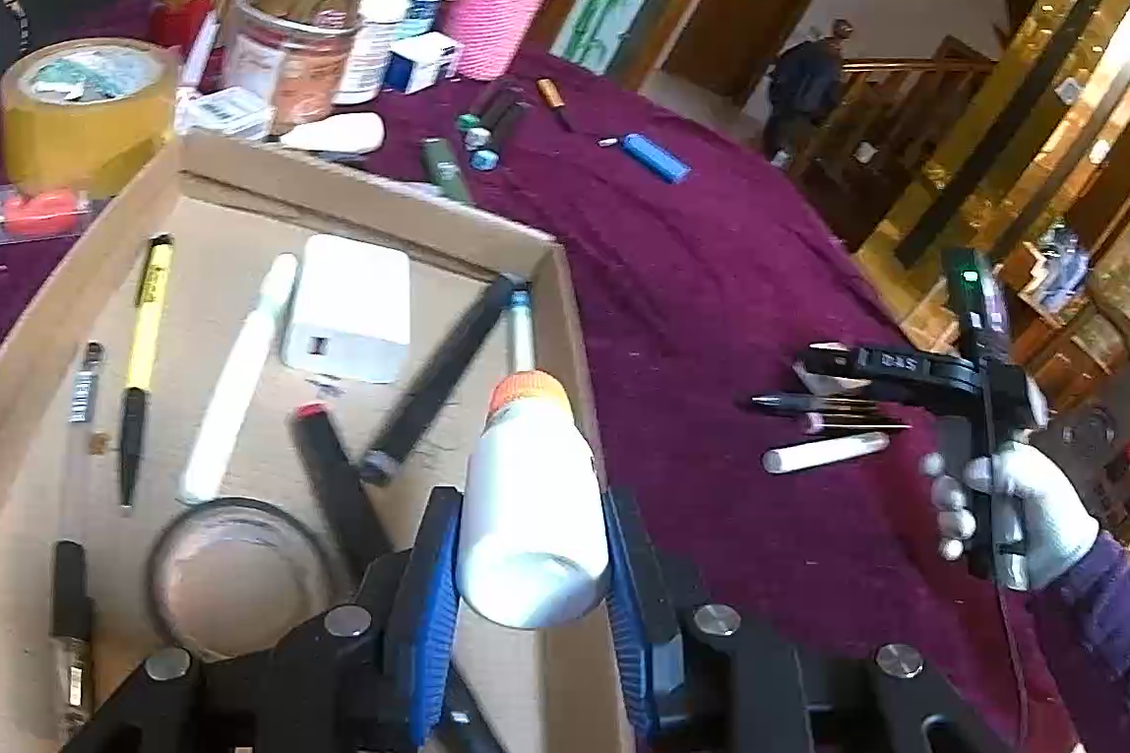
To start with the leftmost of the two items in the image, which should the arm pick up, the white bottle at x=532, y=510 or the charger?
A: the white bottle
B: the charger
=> B
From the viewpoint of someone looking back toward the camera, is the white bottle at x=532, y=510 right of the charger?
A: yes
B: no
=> B
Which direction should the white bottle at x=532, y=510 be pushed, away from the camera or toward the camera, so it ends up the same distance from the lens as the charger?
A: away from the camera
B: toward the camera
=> A
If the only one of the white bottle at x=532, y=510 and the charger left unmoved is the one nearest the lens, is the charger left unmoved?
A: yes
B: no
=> B
